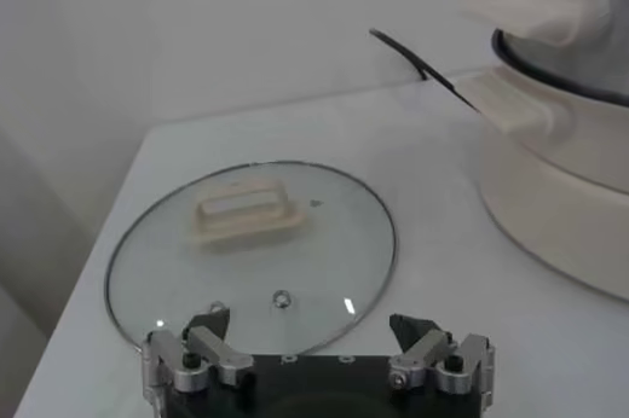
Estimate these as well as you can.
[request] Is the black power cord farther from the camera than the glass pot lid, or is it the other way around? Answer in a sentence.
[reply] I think the black power cord.
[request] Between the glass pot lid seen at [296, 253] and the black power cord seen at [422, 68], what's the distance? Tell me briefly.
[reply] Close to 28.6 centimetres.
